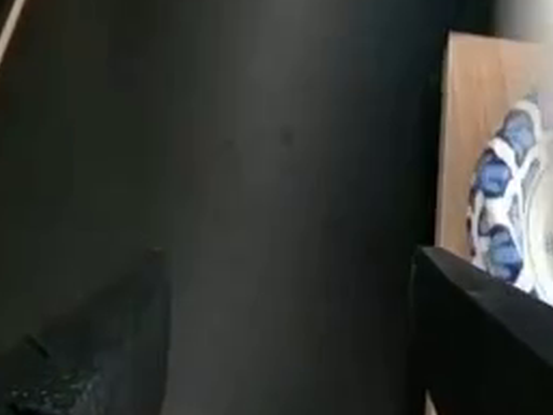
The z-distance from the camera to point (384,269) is 40.2 centimeters.
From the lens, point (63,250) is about 40.0 centimeters away.
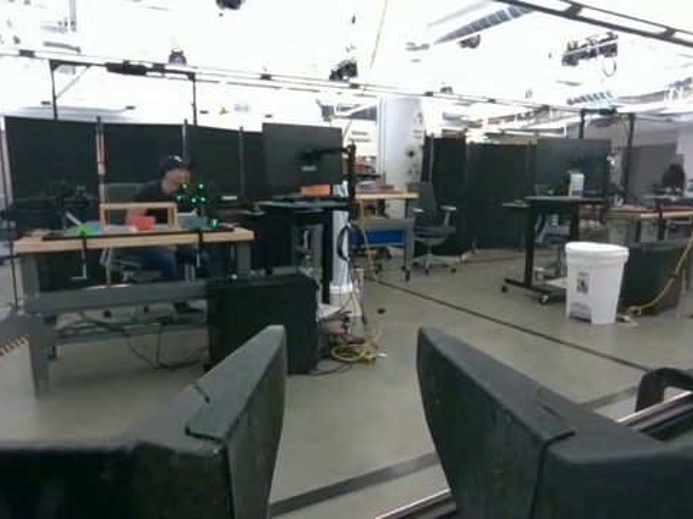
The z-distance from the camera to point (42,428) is 194.7 centimeters.
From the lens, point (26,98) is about 364.1 centimeters away.
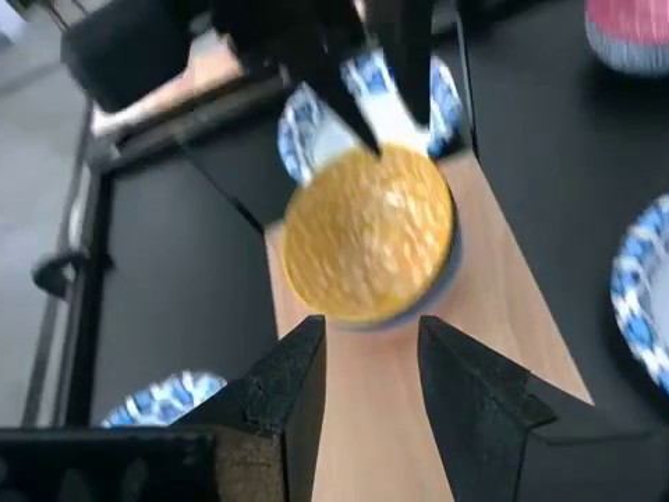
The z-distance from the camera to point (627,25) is 37.0 centimeters.
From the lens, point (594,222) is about 36.5 centimeters away.
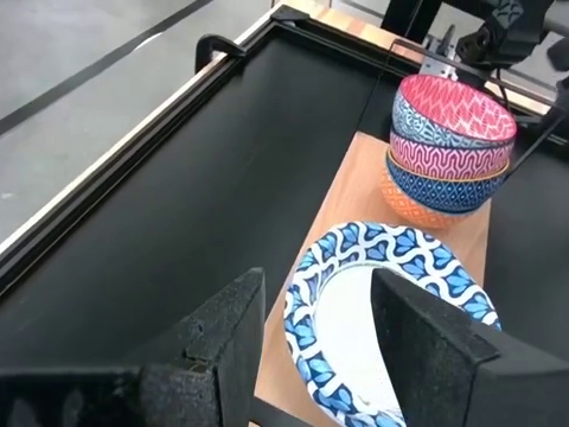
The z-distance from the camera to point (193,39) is 215.5 centimeters.
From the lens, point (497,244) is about 50.9 centimeters away.
